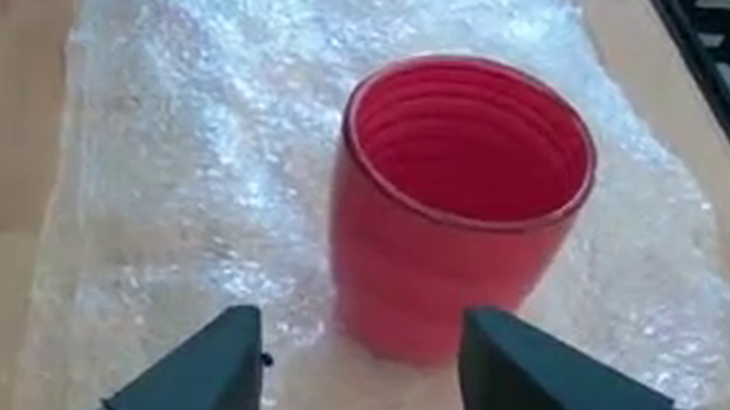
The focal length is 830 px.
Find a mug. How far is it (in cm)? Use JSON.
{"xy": [464, 238], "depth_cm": 26.6}
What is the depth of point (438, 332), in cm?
31.0
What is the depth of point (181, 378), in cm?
8.2
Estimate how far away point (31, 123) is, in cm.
41.7
